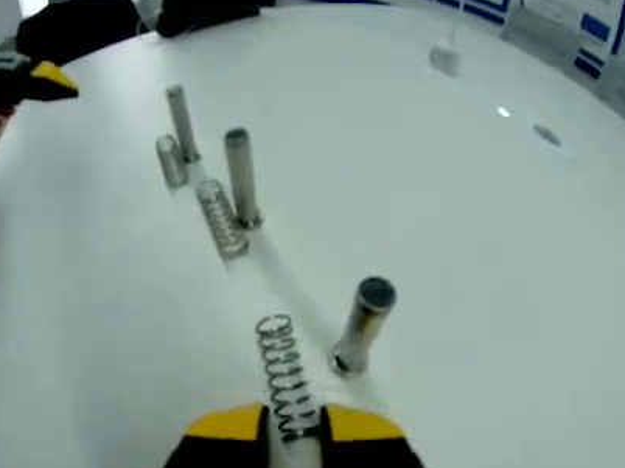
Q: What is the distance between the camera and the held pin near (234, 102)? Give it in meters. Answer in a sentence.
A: The camera can't see the held pin from here.
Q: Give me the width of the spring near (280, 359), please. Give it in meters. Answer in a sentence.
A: The real width of the spring near (280, 359) is roughly 0.016 metres.
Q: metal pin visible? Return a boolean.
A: True
